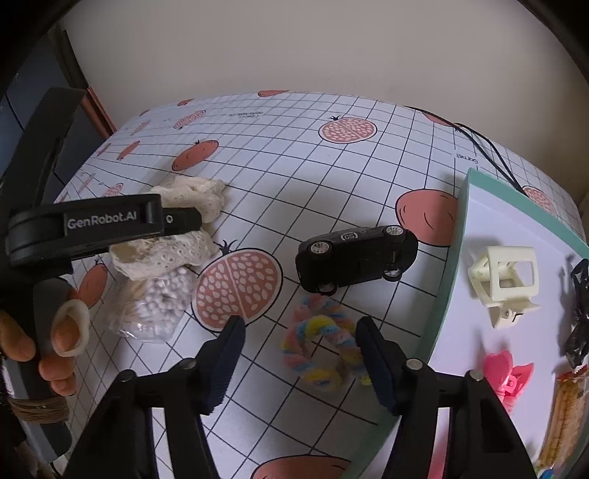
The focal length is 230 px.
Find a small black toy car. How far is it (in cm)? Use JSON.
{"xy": [356, 255], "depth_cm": 12.1}
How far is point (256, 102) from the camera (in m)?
0.318
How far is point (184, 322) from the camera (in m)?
0.147
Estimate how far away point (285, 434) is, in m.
0.103
